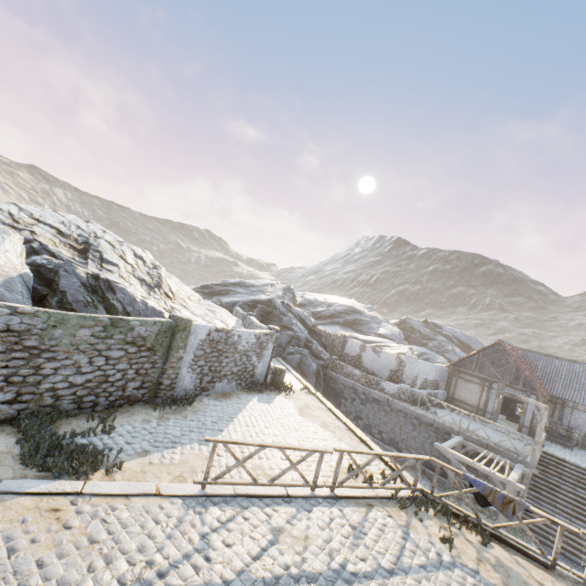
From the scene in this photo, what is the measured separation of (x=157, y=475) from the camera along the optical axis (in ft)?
22.9

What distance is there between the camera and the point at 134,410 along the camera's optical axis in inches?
382

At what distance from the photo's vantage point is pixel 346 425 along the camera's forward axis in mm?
13203

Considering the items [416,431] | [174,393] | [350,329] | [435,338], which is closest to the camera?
[174,393]

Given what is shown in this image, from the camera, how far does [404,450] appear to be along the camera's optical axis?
62.1ft

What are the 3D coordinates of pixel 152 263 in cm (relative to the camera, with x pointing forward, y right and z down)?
(2073, -995, -211)

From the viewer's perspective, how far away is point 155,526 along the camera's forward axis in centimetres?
562

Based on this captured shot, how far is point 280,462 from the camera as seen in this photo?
8891mm

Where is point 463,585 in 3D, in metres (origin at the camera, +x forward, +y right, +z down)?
(6.14, 3.58, 6.13)

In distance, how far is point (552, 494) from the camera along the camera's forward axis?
15.6 metres

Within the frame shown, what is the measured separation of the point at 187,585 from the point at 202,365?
7899 mm

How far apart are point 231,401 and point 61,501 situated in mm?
7223

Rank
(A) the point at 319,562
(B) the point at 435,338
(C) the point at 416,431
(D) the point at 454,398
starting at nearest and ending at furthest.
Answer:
(A) the point at 319,562 < (C) the point at 416,431 < (D) the point at 454,398 < (B) the point at 435,338

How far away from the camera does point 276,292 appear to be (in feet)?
107

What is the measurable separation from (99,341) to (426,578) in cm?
1003

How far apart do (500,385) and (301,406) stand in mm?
14934

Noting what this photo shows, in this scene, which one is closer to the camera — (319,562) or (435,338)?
(319,562)

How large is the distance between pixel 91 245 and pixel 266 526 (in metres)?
16.3

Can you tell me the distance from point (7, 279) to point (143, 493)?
814 cm

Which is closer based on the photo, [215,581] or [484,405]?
[215,581]

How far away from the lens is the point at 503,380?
2100cm

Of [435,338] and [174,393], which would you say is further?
[435,338]

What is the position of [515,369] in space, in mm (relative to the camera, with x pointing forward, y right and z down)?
(20703, 15689, 5402)
